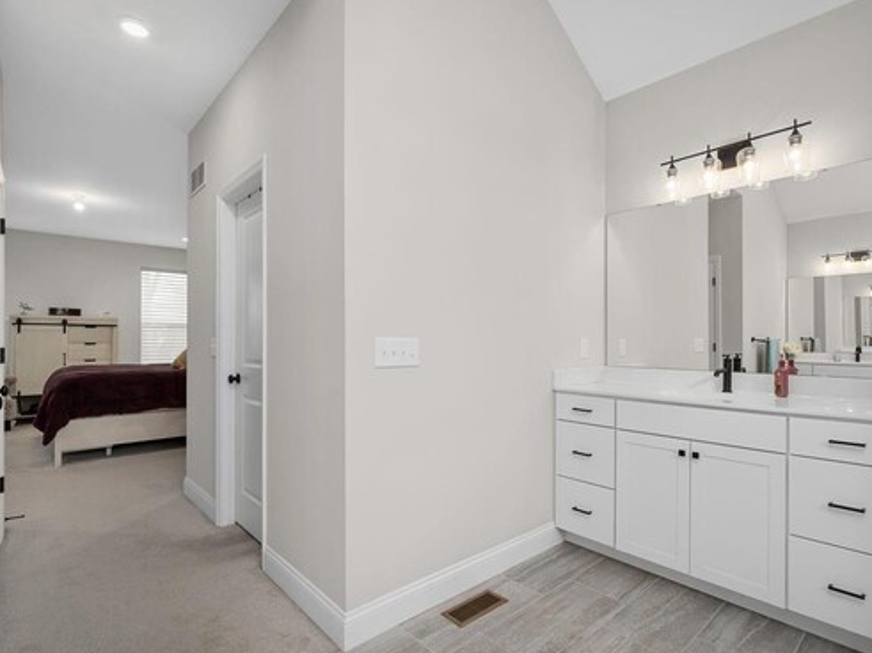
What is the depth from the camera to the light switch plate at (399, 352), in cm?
203.9
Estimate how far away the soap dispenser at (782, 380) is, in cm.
239.6
